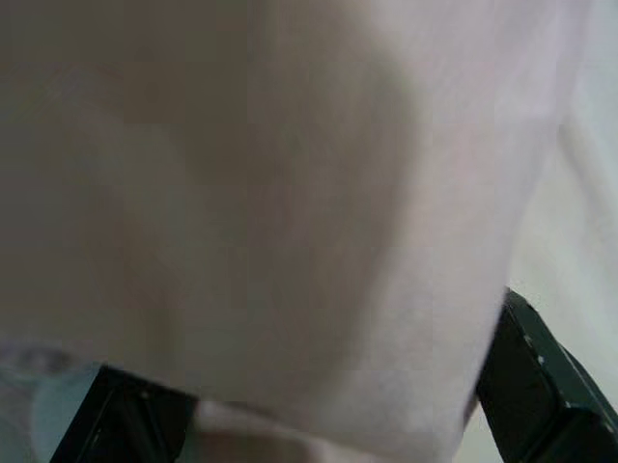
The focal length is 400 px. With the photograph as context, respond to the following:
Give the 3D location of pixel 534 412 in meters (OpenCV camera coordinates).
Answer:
(0.039, 0.032, 0.069)

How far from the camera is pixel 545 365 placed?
0.225 ft

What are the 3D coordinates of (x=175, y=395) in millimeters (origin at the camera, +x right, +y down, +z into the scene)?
(-28, 33, 78)

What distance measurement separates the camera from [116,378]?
0.229 ft

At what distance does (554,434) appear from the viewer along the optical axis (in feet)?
0.21

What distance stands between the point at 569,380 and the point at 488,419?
1.9 centimetres

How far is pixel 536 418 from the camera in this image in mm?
69

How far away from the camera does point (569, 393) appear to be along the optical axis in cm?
6.4

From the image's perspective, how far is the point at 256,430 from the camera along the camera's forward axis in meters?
0.08

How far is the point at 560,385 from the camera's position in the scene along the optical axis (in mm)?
65

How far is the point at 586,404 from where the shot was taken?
6.3 centimetres

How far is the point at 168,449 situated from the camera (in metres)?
0.08

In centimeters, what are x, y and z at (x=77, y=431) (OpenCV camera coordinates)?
(-3.9, 3.3, 6.4)
